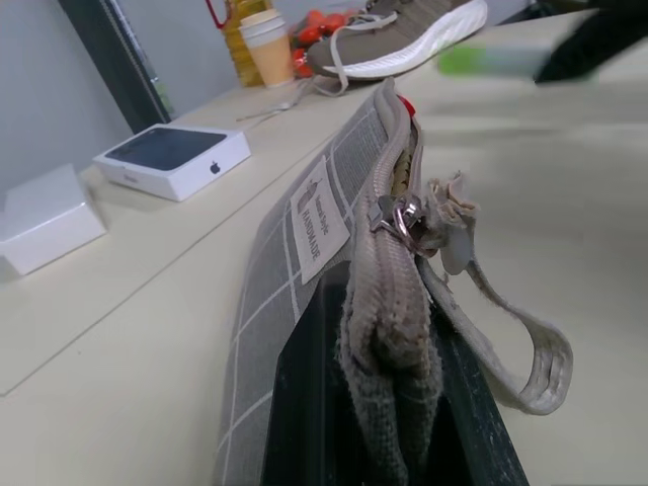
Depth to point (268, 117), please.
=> 19.6in
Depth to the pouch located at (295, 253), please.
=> 5.8in
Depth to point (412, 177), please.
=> 4.0in
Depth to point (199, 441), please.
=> 5.9in
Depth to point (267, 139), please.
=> 17.1in
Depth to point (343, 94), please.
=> 19.2in
